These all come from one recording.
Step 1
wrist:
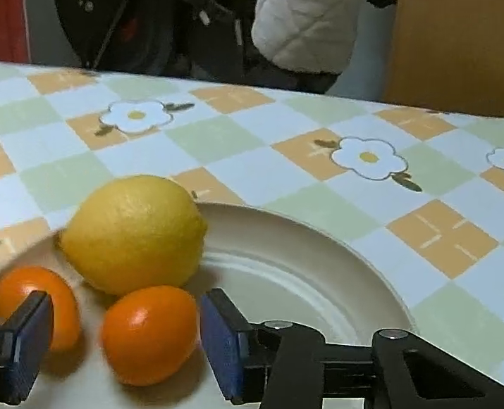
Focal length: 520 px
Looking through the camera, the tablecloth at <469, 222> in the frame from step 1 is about 0.317 metres away.
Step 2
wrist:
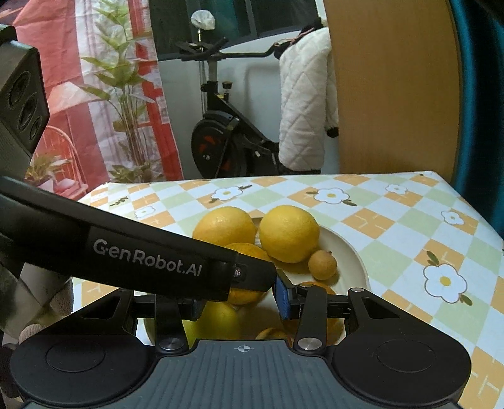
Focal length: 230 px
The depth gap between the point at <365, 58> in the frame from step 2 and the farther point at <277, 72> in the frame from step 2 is 0.731 metres.
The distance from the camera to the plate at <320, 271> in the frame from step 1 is 0.250 metres.
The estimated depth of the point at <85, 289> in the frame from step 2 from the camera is 0.242 metres.
